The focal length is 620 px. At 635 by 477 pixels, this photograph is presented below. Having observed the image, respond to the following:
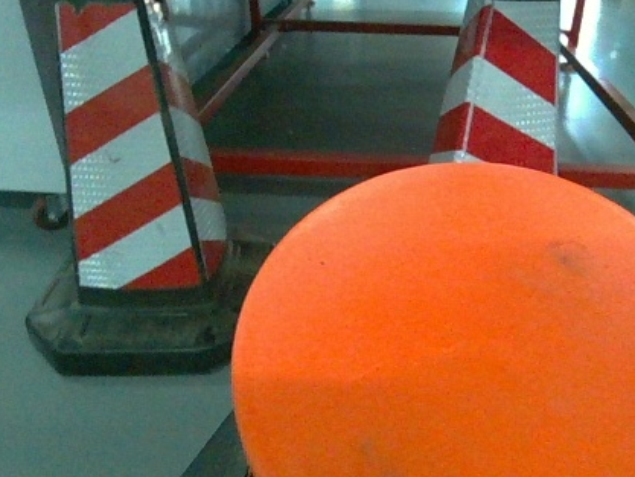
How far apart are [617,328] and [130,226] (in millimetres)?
902

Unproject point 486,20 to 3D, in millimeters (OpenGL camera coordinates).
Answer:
(226, 294, -811)

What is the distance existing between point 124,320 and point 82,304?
72 mm

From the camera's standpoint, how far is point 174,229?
0.915 meters

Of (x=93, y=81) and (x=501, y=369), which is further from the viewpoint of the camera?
(x=93, y=81)

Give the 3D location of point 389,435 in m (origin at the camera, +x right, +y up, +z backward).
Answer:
(0.007, -0.020, -0.061)

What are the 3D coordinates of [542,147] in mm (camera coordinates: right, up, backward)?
(327, 134, -870)

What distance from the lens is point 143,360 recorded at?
3.031 ft

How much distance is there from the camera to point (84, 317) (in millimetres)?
965

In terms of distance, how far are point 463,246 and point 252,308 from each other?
2.3 centimetres

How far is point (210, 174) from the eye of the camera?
1014 mm

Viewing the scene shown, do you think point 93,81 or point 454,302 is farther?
point 93,81

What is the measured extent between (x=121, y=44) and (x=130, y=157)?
0.148m

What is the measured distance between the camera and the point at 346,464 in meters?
0.061

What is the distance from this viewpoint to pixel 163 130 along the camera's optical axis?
2.816 ft

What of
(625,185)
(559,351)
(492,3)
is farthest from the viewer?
(625,185)

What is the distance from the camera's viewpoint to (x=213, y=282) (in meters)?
0.987

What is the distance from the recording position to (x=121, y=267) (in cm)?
93.5

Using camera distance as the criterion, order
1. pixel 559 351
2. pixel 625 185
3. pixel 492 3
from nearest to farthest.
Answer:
pixel 559 351 → pixel 492 3 → pixel 625 185

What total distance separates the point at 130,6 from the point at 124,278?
38.1cm

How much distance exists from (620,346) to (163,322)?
36.86 inches

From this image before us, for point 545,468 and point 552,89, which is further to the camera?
point 552,89

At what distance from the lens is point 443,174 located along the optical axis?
0.068 metres
